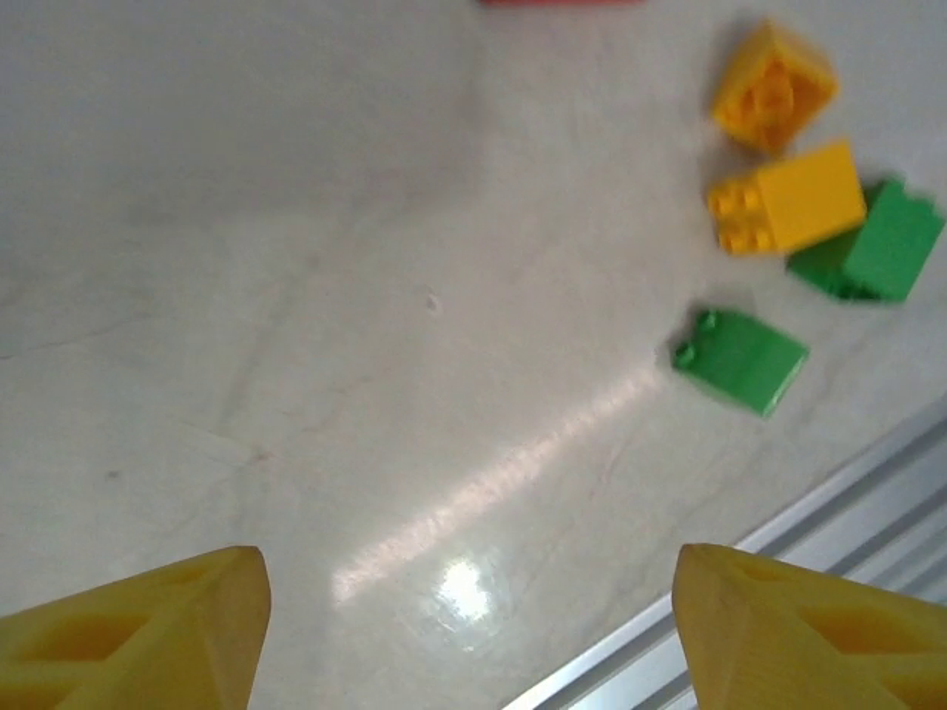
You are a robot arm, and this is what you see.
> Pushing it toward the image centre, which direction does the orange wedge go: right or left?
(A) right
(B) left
(B)
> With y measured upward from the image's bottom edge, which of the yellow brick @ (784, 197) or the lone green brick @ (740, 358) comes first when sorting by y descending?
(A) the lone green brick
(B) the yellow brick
(B)
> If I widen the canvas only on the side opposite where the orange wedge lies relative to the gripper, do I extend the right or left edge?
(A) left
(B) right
(A)
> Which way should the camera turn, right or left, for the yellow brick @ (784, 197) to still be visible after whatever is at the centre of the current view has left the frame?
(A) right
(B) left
(A)
